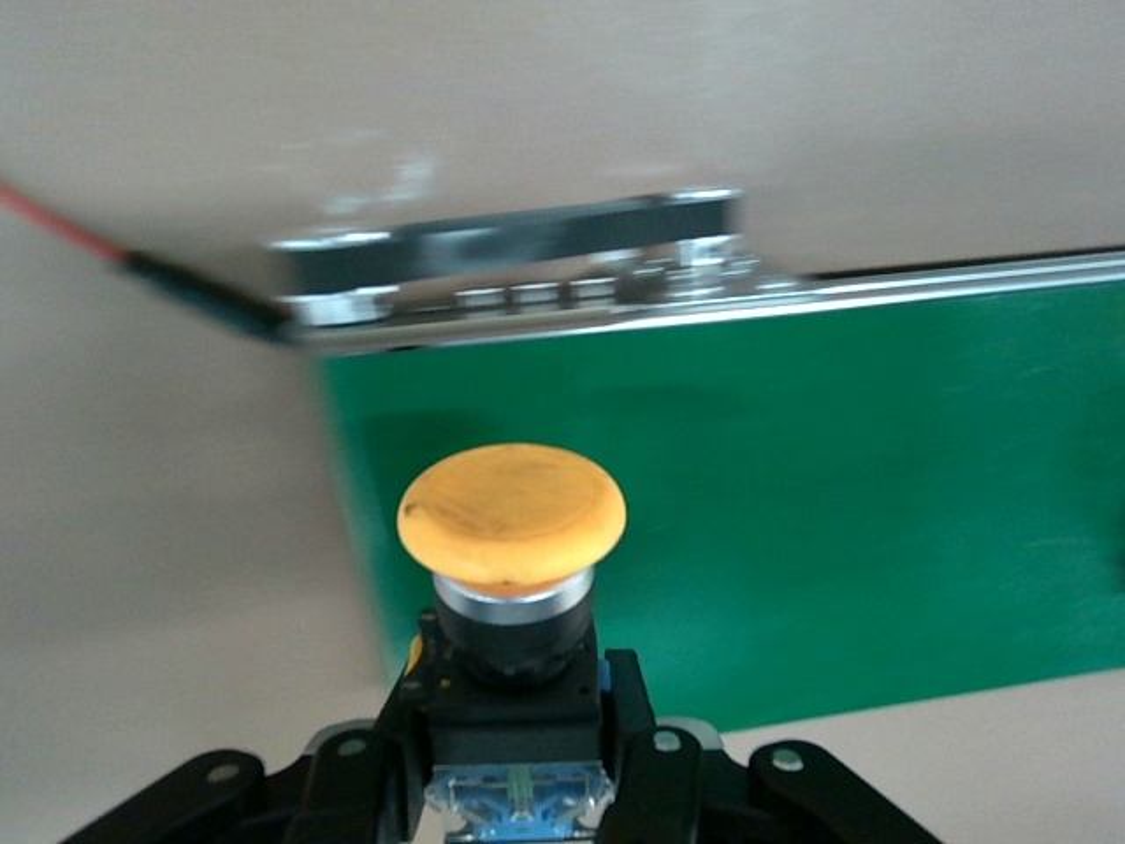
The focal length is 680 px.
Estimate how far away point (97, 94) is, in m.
0.194
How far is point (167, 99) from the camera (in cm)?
19.7
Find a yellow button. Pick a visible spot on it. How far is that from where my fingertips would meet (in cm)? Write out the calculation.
Where the fingertips would meet: pixel (525, 687), depth ≈ 16.4 cm
Yellow button: pixel (510, 517), depth ≈ 11.2 cm
Ahead = object depth − fingertip depth = 11.2 − 16.4 = -5.2 cm
Right of the fingertips ≈ 0.1 cm
Down from the fingertips ≈ -4.8 cm
Straight-line distance = √(ahead² + right² + down²) = √((-5.2)² + 0.1² + (-4.8)²) = 7.1 cm
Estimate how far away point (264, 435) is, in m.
0.243
